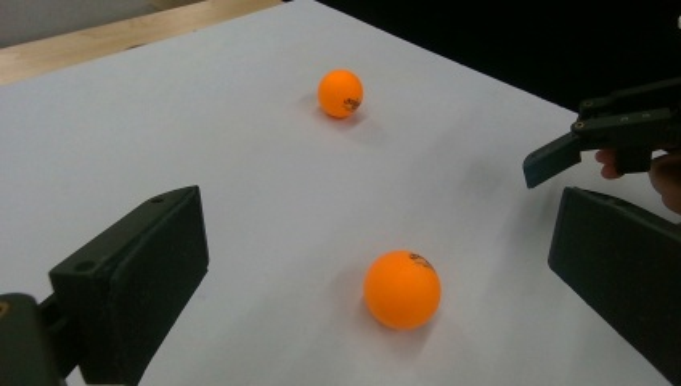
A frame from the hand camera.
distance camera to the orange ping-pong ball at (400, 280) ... 17 centimetres
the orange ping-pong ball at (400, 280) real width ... 4 centimetres
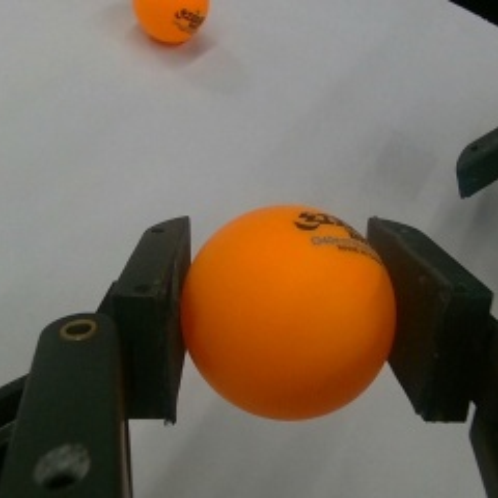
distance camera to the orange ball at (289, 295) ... 8 centimetres
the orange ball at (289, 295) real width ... 4 centimetres
